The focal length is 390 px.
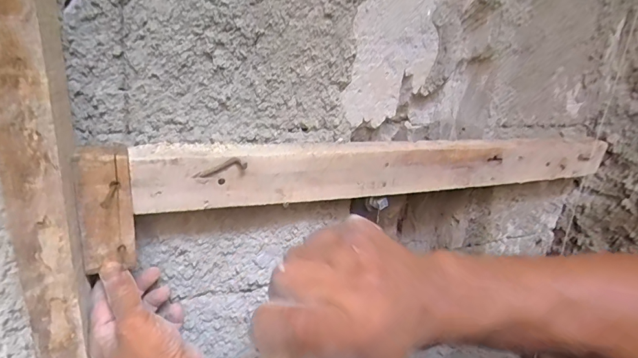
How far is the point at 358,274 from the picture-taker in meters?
0.226

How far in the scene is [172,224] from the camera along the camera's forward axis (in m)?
0.422

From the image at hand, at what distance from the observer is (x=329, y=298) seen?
215 millimetres

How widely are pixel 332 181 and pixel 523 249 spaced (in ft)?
1.478

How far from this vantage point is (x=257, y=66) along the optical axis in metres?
0.409

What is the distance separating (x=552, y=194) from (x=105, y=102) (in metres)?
0.696

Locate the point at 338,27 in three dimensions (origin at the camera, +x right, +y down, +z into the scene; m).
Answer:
(0.021, -0.164, 0.426)

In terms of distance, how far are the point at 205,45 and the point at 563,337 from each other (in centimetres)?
37.3

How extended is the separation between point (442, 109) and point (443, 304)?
0.382 metres

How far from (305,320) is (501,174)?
18.02 inches

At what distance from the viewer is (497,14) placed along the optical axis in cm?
51.8

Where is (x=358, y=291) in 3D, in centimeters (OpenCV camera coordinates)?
(2.2, 6.3, 21.8)

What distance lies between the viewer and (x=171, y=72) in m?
0.372

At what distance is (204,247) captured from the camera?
0.449 m

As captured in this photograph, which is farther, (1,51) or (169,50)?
(169,50)

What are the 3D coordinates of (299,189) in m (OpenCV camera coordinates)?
(-0.022, 0.012, 0.431)

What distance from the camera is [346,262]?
232mm

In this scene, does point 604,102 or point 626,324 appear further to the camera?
point 604,102

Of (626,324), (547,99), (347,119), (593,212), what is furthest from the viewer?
(593,212)

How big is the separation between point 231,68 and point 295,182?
0.134 metres

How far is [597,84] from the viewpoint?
624 mm

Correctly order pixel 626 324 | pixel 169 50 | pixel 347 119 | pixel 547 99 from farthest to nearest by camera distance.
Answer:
pixel 547 99
pixel 347 119
pixel 169 50
pixel 626 324
